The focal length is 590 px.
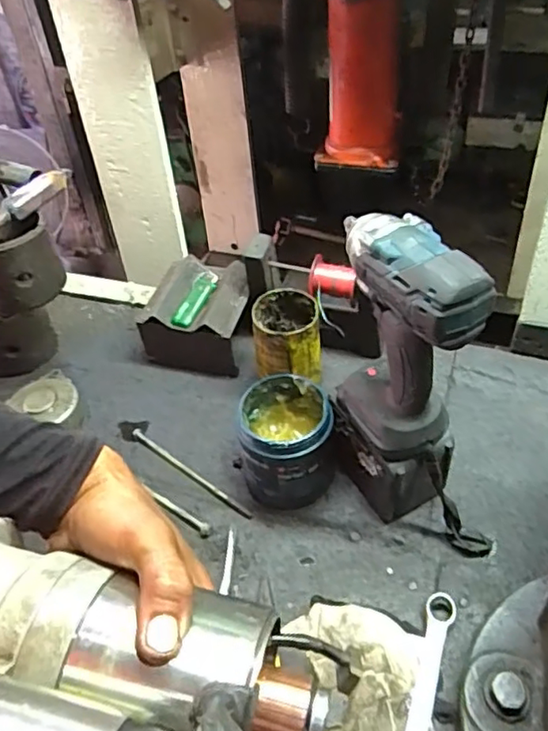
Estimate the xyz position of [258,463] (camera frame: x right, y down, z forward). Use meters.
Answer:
(-0.011, 0.088, 0.573)

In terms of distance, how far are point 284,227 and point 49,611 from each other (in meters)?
1.329

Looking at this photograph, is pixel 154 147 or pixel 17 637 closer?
pixel 17 637

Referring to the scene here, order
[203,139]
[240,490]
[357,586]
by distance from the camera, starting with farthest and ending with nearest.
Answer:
[203,139]
[240,490]
[357,586]

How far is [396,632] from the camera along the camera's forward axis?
0.518m

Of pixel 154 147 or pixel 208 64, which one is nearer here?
pixel 154 147

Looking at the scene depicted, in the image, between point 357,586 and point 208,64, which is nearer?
point 357,586

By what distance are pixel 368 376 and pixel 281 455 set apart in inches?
4.22

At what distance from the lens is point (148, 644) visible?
280 mm

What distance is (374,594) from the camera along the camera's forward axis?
1.806 ft

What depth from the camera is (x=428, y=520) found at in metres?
0.590

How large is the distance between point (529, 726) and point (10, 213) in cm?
61.8

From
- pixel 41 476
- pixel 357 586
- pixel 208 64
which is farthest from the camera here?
pixel 208 64

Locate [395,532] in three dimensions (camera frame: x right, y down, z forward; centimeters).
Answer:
(12.1, 15.6, 58.7)

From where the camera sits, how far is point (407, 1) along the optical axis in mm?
702

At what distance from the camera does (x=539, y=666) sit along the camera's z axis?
1.513 feet

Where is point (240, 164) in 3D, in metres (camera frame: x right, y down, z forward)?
(-0.062, -0.409, 1.154)

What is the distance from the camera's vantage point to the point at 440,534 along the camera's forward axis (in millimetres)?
581

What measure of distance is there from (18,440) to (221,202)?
982mm

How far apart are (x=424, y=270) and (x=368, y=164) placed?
521 millimetres

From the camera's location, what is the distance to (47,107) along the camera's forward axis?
2.181 m

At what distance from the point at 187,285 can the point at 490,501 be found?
1.390 ft

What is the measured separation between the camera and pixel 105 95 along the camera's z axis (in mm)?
814
